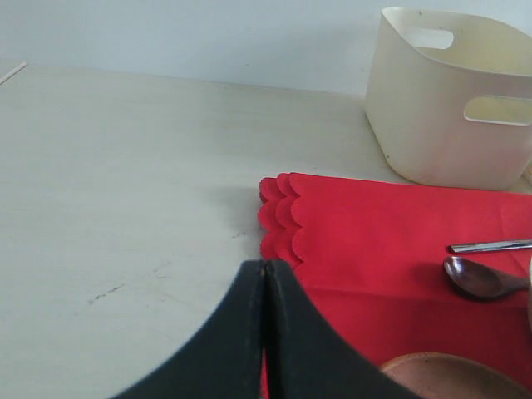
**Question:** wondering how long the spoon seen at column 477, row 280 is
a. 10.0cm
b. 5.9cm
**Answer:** b

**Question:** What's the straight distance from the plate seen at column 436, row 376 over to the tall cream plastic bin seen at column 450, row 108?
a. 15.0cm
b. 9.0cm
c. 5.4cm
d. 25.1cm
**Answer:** d

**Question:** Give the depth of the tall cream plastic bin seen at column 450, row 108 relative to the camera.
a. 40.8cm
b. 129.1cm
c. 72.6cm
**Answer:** a

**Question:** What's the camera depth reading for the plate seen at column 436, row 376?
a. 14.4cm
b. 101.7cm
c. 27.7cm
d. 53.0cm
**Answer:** c

